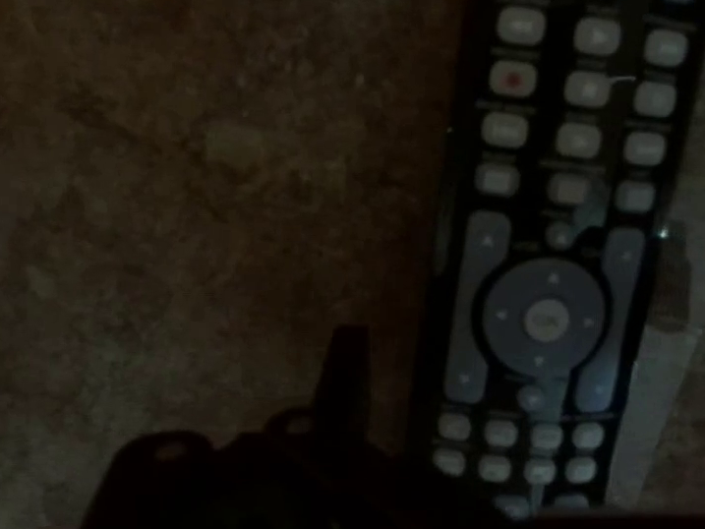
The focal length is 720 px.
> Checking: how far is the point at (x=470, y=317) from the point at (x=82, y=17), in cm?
10.2 centimeters.
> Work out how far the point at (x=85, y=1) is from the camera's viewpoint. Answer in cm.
15.6 centimeters.
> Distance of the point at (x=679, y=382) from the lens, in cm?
18.1 centimeters.
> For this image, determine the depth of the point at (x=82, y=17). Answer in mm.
157 millimeters.
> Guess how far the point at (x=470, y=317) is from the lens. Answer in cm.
14.6 centimeters.
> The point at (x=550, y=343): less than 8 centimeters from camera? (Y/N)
N.
